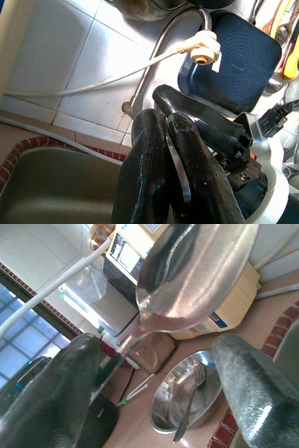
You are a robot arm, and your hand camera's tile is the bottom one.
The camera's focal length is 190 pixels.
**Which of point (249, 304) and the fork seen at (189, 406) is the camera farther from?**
point (249, 304)

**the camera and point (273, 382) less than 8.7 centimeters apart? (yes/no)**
yes

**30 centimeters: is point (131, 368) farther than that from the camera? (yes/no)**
yes

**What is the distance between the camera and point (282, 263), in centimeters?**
35 centimeters

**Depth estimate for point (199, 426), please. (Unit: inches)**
11 inches

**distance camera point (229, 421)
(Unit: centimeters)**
24 centimeters

